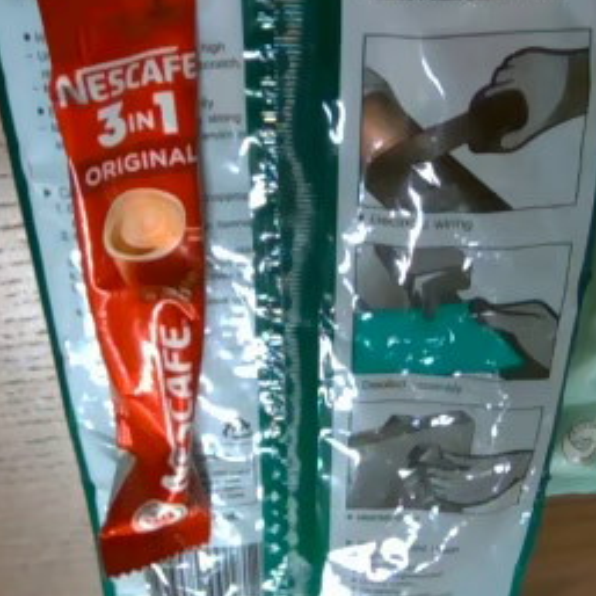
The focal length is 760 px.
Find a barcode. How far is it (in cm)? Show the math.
Pixel: (207, 578)
Edge pixels: (150, 587), (261, 573)
Apparent size = sqrt((261 - 150)^2 + (587 - 573)^2) = 112 px
Real size ≈ 3.5 cm
Distance from the camera = focal length * real size / apparent size = 760 * 3.5 / 112 = 23.8 cm
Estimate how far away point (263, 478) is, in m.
0.215
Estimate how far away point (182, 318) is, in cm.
17.7
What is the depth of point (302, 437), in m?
0.208
